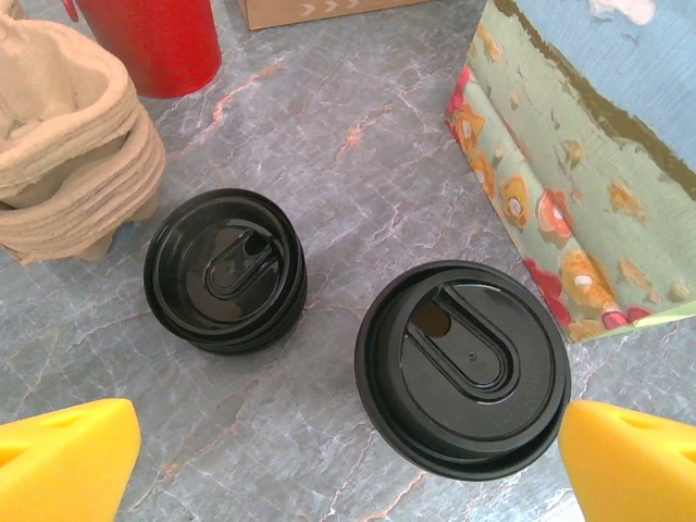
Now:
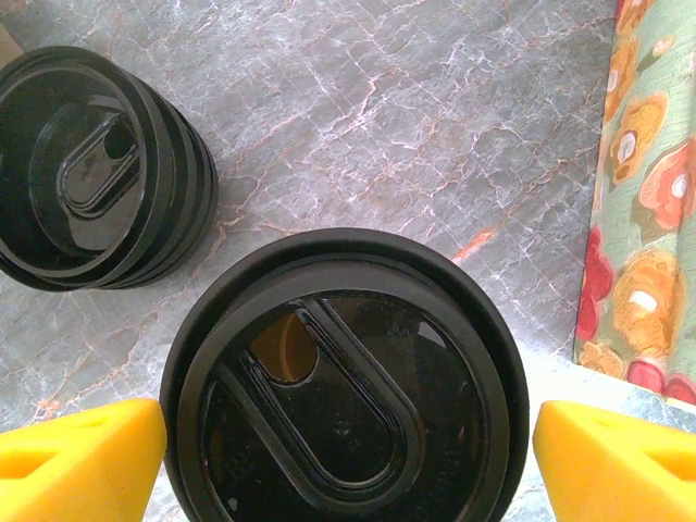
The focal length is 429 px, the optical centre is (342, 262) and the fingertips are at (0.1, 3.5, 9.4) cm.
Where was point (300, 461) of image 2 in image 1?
[455, 376]
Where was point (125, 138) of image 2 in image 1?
[260, 242]
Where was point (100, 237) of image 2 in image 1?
[237, 310]
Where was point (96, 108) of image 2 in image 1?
[231, 227]
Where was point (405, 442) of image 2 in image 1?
[509, 357]
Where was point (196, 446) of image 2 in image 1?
[401, 374]
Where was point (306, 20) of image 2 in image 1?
[346, 173]
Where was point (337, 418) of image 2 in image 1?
[469, 351]
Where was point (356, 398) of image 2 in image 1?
[476, 340]
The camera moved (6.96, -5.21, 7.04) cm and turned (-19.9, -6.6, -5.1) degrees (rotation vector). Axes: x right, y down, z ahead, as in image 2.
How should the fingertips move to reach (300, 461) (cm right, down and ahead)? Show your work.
Same point in image 1: (455, 376)
Lens distortion: small
Corrected for the turn = (455, 376) rotated by (19.9, 6.6, 5.1) degrees = (501, 237)
Shift in y = 237 - 461 = -224 px
Pixels from centre = 237 - 262 = -25 px
Depth = (focal length × move down - pixels from centre × move ahead) / shift = (429 × (-5.21) - (-25) × 7.04) / (-224) = (-2235.09 - (-176)) / (-224) = -2059.09 / (-224) = 9.2 cm
Right of the camera = (x - centre x) × depth / focal length = (300 - 342) × 9.2 / 429 = -0.9 cm
Down from the camera = (y - centre y) × depth / focal length = (461 - 262) × 9.2 / 429 = 4.3 cm
Offset = (right, down, depth) - fingertips = (-0.9, 4.3, 9.2) - (0.1, 3.5, 9.4) = (-1.0, 0.8, -0.2) cm
Is that point where the fingertips would close? yes
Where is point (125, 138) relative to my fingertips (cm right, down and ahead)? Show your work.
Same point in image 1: (260, 242)
Lens distortion: small
Corrected for the turn = (260, 242) rotated by (19.9, 6.6, 5.1) degrees = (315, 80)
Shift in x = 315 - 125 = 190 px
Pixels from centre = 315 - 342 = -27 px
Depth = (focal length × move right - pixels from centre × move ahead) / shift = (429 × 6.96 - (-27) × 7.04) / 190 = (2985.84 - (-190.08)) / 190 = 3175.92 / 190 = 16.7 cm
Right of the camera = (x - centre x) × depth / focal length = (125 - 342) × 16.7 / 429 = -8.4 cm
Down from the camera = (y - centre y) × depth / focal length = (138 - 262) × 16.7 / 429 = -4.8 cm
Offset = (right, down, depth) - fingertips = (-8.4, -4.8, 16.7) - (0.1, 3.5, 9.4) = (-8.5, -8.3, 7.3) cm
Is that point where the fingertips would close? no
